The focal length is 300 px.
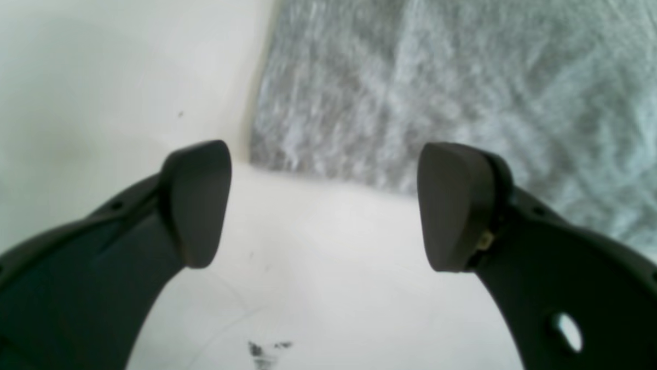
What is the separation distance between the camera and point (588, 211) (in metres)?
0.157

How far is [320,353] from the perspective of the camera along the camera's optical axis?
0.435 ft

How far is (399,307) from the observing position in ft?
0.457

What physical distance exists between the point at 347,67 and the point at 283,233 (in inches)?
3.85

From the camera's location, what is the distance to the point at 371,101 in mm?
163

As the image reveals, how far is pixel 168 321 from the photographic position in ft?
0.437

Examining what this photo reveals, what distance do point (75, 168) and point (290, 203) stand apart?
0.353 ft

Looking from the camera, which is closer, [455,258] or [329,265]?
[455,258]

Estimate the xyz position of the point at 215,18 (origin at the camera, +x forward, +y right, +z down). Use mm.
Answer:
(171, -65, -96)

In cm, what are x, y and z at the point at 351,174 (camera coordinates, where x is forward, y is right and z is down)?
(15.5, 1.2, -0.5)

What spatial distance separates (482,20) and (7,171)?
0.275 metres

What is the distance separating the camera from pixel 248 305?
13.6 cm

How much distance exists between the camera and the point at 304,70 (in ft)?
0.541

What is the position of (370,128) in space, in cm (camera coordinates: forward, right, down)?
(16.0, 2.3, -3.0)

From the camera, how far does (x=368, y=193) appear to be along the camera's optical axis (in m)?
0.153

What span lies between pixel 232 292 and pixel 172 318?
0.093 feet

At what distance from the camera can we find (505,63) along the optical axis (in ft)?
0.583

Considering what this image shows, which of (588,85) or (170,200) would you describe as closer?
(170,200)

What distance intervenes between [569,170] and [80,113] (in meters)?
0.263

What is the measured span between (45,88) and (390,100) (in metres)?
0.183
